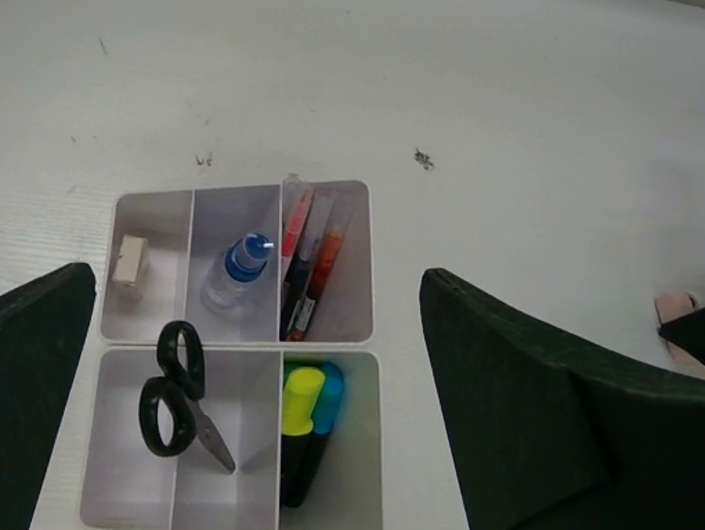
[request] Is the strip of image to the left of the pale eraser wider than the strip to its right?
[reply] no
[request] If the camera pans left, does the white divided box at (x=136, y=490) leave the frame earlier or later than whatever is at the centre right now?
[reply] later
